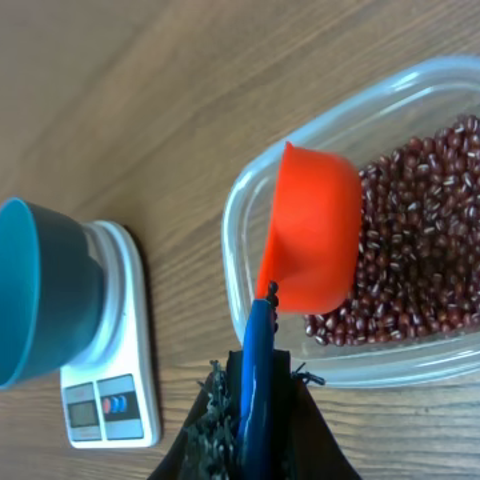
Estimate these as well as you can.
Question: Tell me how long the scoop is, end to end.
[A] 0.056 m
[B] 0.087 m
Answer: [A] 0.056 m

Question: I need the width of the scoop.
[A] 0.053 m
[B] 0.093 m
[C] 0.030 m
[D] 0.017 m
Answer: [C] 0.030 m

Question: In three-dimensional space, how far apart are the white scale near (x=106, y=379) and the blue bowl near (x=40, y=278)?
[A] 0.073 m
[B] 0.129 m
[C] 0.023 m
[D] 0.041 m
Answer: [B] 0.129 m

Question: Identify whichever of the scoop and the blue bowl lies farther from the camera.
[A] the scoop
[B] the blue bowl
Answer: [B] the blue bowl

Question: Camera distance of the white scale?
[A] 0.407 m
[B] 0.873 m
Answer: [A] 0.407 m

